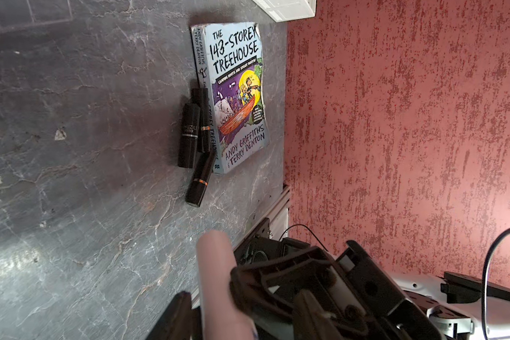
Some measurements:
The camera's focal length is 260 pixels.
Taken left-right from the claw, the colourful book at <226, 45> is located 0.02 m to the left.
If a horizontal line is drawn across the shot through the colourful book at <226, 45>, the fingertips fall below it.
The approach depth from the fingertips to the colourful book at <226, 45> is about 0.32 m.
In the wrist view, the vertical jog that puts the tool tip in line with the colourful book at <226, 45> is 0.06 m up.
